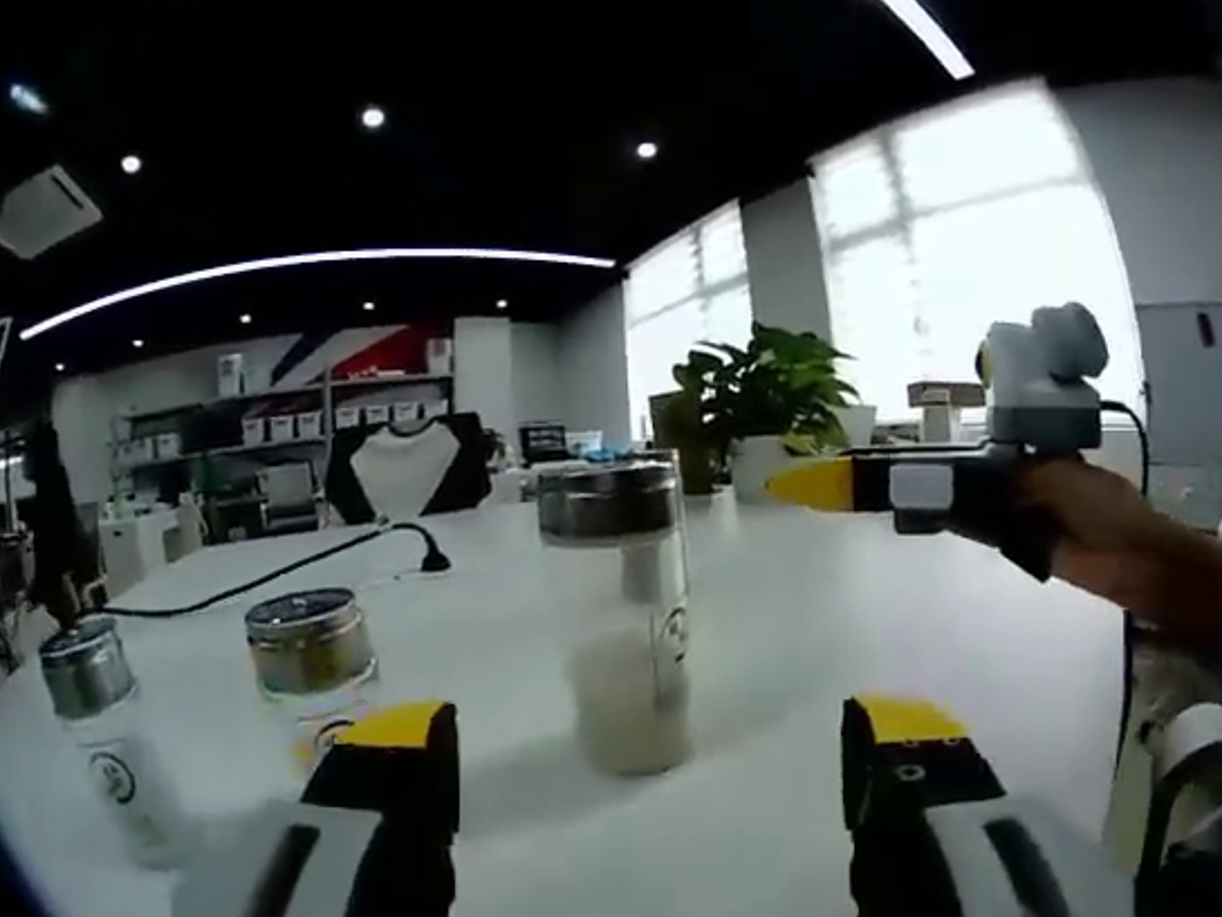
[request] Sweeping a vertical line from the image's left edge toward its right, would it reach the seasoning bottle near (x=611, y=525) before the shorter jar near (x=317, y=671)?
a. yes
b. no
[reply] b
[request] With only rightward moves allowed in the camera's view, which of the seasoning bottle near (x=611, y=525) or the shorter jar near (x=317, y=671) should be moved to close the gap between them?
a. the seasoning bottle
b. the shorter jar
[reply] b
